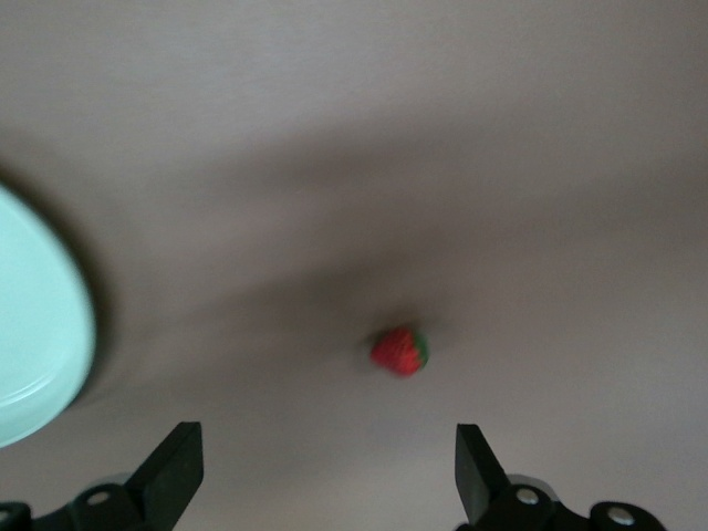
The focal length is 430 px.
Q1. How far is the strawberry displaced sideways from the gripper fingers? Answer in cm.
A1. right 3.8 centimetres

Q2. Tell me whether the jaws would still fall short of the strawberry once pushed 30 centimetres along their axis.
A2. no

